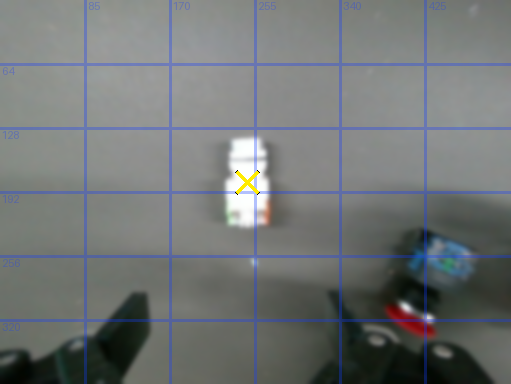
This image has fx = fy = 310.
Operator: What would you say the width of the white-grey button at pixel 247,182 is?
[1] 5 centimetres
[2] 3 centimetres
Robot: 2
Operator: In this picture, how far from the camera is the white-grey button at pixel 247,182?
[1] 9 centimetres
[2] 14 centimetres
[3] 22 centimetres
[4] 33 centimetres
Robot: 3
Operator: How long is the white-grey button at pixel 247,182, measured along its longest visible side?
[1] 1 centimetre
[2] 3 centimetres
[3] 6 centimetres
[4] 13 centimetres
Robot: 3
